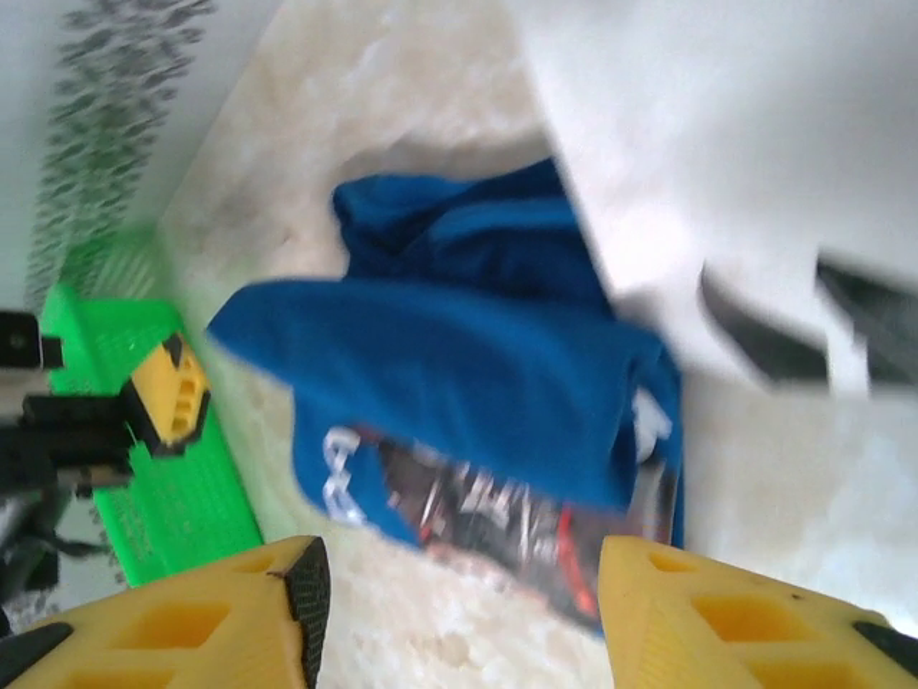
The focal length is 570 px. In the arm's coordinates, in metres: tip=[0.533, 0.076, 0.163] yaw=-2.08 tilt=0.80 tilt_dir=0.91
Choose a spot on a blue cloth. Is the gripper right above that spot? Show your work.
Blue cloth: at (469, 340)
Spot straight below the gripper: (772, 348)
Gap right in the picture ~ -0.089 m
Gap up in the picture ~ -0.005 m
Picture right, in the arm's axes = (cos(yaw), sin(yaw)) = (cos(-2.08), sin(-2.08)) = (-0.487, -0.873)
Picture up, in the arm's axes = (-sin(yaw), cos(yaw)) = (0.873, -0.487)
Move = gap right * picture right + gap up * picture up = -0.089 * (-0.487, -0.873) + (-0.005) * (0.873, -0.487) = (0.039, 0.080) m
Goal = tip + move = (0.533, 0.076) + (0.039, 0.080) = (0.572, 0.156) m
Length of the move = sqrt(0.039**2 + 0.080**2) = 0.089 m
Lined up (within 0.02 m)? 0.089 >= 0.02, so no
